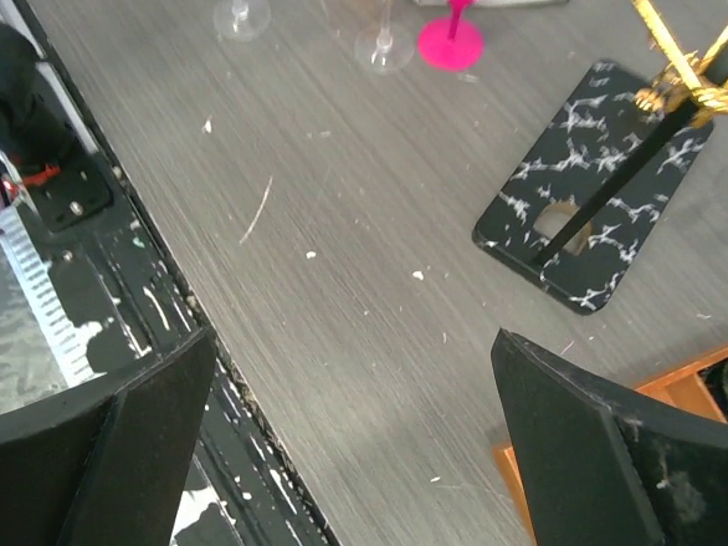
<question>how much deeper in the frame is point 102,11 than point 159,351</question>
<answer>approximately 5 inches</answer>
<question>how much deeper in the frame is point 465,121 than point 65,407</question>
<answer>approximately 18 inches</answer>
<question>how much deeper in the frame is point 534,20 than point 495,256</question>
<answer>approximately 4 inches</answer>
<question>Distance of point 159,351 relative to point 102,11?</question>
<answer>approximately 17 inches</answer>
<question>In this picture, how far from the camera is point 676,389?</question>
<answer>approximately 16 inches</answer>
